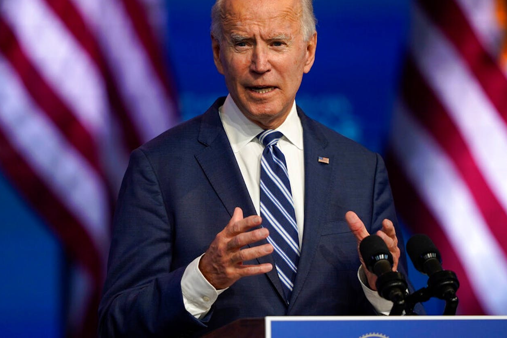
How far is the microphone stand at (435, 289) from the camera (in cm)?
722.3
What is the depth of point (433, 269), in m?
7.279
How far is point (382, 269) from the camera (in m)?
7.223
